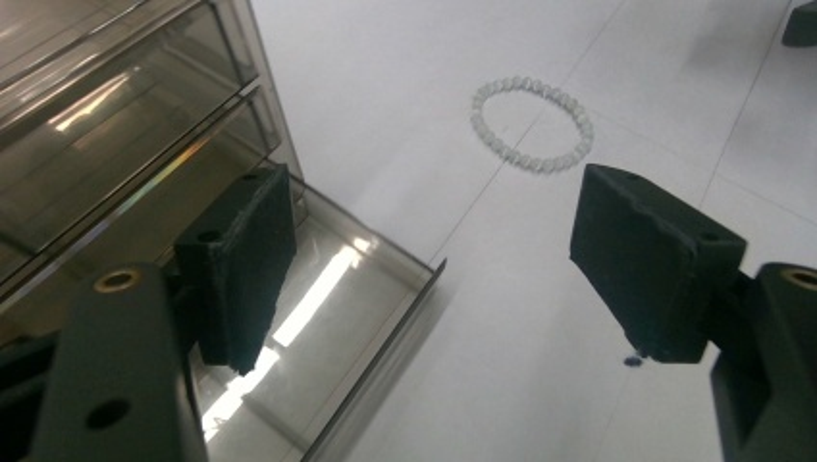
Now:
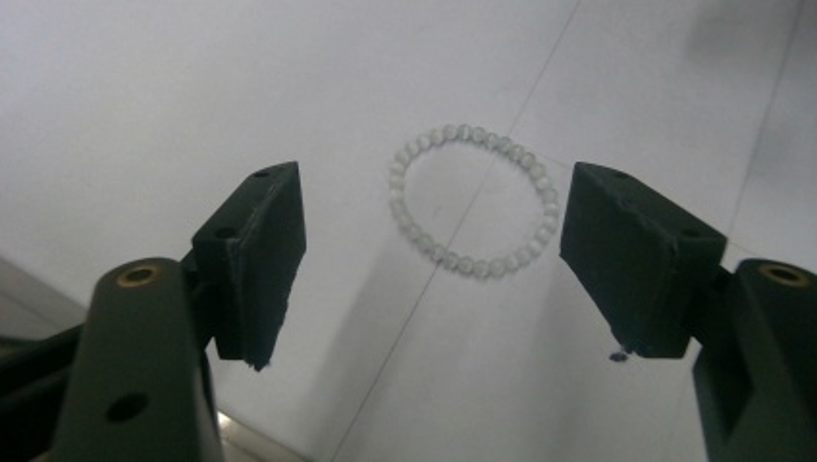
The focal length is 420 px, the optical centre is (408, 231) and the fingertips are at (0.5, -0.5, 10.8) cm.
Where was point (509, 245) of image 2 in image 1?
[557, 153]
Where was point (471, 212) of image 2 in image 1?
[529, 132]
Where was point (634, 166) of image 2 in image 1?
[648, 120]
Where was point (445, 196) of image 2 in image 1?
[511, 119]
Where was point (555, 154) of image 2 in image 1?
[591, 106]
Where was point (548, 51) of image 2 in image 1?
[589, 42]
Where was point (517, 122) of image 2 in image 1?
[565, 83]
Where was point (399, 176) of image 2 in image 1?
[480, 102]
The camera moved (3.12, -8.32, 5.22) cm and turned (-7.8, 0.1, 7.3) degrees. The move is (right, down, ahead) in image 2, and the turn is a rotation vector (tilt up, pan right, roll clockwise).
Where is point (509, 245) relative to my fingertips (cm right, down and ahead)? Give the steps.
In image 1: (557, 153)
Lens distortion: small
With the camera's turn undone = (557, 153) rotated by (7.8, -0.1, -7.3) degrees = (547, 73)
Parallax in y = 73 - 245 = -172 px
Pixels from centre = 73 - 231 = -158 px
Depth = (focal length * move down - pixels from centre * move ahead) / parallax = (420 * (-8.32) - (-158) * 5.22) / (-172) = (-3494.4 - (-824.76)) / (-172) = -2669.64 / (-172) = 15.5 cm
Right of the camera = (x - centre x) * depth / focal length = (509 - 408) * 15.5 / 420 = 3.7 cm
Down from the camera = (y - centre y) * depth / focal length = (245 - 231) * 15.5 / 420 = 0.5 cm
Offset = (right, down, depth) - fingertips = (3.7, 0.5, 15.5) - (0.5, -0.5, 10.8) = (3.2, 1.0, 4.7) cm
Is that point where the fingertips would close? no
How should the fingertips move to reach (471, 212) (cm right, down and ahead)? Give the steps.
In image 1: (529, 132)
Lens distortion: small
With the camera's turn undone = (529, 132) rotated by (7.8, -0.1, -7.3) degrees = (516, 54)
Parallax in y = 54 - 212 = -158 px
Pixels from centre = 54 - 231 = -177 px
Depth = (focal length * move down - pixels from centre * move ahead) / parallax = (420 * (-8.32) - (-177) * 5.22) / (-158) = (-3494.4 - (-923.94)) / (-158) = -2570.46 / (-158) = 16.3 cm
Right of the camera = (x - centre x) * depth / focal length = (471 - 408) * 16.3 / 420 = 2.4 cm
Down from the camera = (y - centre y) * depth / focal length = (212 - 231) * 16.3 / 420 = -0.7 cm
Offset = (right, down, depth) - fingertips = (2.4, -0.7, 16.3) - (0.5, -0.5, 10.8) = (1.9, -0.2, 5.5) cm
Is that point where the fingertips would close? no
